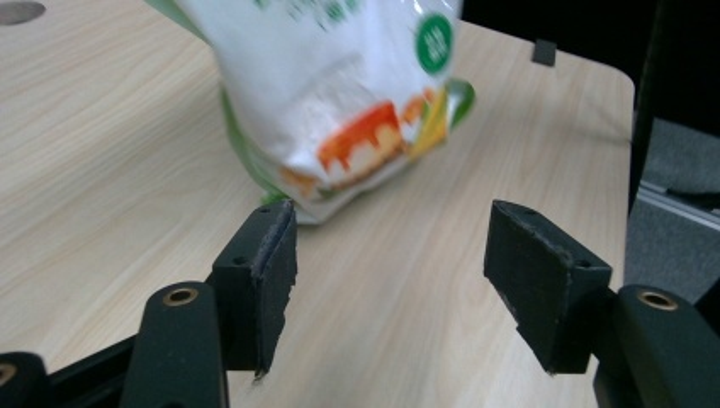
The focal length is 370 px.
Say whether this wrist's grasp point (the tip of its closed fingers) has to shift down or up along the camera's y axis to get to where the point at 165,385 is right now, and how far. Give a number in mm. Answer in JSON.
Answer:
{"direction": "down", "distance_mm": 16}

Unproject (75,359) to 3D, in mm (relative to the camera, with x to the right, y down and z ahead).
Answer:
(-121, 66, 155)

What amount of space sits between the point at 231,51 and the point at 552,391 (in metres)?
0.195

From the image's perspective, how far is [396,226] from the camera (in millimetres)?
211

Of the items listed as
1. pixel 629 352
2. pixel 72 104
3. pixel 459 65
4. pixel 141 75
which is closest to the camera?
pixel 629 352

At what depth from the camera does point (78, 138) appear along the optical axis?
235mm

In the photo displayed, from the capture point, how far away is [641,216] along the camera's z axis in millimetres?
1048

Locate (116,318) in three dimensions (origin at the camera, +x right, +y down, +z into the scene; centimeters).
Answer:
(-11.1, 5.2, 16.7)

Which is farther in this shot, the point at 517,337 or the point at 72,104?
the point at 72,104

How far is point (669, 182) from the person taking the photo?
114.3cm

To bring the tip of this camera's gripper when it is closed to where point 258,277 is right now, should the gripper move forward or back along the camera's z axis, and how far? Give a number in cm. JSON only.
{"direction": "back", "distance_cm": 4.3}

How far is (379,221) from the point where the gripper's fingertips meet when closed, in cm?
9.9

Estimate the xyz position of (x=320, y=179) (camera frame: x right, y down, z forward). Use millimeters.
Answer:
(-18, -11, 169)

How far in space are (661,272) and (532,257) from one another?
1139 mm

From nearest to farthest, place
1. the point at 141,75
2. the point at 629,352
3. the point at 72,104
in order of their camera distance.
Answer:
the point at 629,352
the point at 72,104
the point at 141,75

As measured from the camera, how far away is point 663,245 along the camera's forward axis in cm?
99.0

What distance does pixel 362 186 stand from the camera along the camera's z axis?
0.189m

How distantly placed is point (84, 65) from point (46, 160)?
4.09 inches

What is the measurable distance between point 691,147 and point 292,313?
162.0 cm

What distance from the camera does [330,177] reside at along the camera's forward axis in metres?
0.171

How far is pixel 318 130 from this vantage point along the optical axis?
0.164 metres

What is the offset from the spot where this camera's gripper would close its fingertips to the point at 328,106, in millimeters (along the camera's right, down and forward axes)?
(-24, -51, 50)

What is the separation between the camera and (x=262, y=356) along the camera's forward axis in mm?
74

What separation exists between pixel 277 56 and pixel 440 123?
9.7cm

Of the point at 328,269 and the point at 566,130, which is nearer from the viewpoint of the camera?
the point at 328,269

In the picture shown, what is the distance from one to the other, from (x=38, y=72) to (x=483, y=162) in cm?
33.1

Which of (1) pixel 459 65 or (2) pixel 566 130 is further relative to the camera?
(1) pixel 459 65
